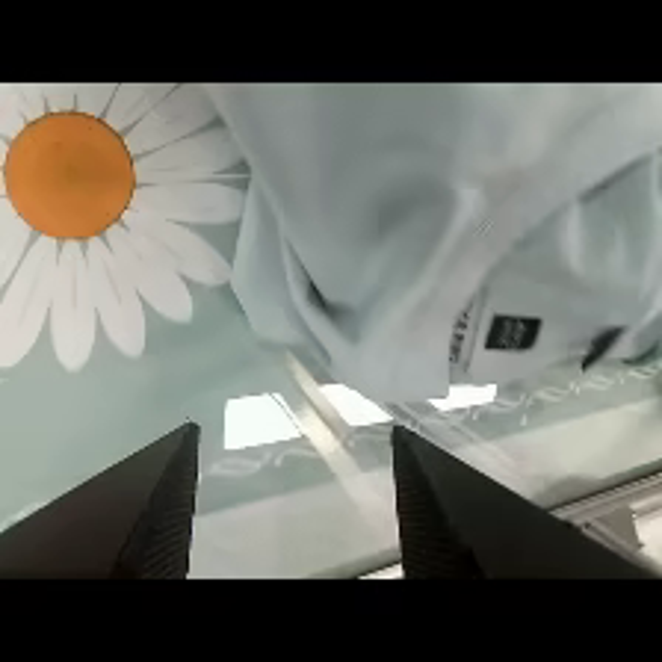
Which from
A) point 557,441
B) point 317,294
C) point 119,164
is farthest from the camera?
point 557,441

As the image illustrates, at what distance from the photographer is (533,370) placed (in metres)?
0.354

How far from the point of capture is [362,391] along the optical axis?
0.987 feet

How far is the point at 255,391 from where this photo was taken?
10.91 inches

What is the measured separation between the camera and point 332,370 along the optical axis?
0.955 ft

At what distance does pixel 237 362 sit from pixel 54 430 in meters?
0.069

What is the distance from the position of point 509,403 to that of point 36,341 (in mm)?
227

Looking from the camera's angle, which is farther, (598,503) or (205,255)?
(598,503)

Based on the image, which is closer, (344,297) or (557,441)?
(344,297)

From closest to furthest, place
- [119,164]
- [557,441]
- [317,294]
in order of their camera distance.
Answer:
1. [119,164]
2. [317,294]
3. [557,441]

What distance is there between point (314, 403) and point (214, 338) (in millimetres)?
56

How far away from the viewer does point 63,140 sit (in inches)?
8.52

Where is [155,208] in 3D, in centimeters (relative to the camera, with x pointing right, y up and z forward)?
(-5.1, 4.5, 23.5)

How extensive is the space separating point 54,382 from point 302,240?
10.3 centimetres

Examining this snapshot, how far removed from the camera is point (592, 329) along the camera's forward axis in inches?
14.32

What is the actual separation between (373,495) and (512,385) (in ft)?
0.292

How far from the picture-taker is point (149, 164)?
0.230m

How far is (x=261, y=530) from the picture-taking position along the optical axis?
303 millimetres

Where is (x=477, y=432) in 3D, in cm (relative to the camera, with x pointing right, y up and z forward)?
(8.3, -4.4, 34.9)

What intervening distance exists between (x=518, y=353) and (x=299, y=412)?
0.392 ft

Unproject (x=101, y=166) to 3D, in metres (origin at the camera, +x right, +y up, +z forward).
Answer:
(-0.065, 0.055, 0.224)

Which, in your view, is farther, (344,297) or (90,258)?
(344,297)

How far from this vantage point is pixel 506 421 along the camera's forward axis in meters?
0.357
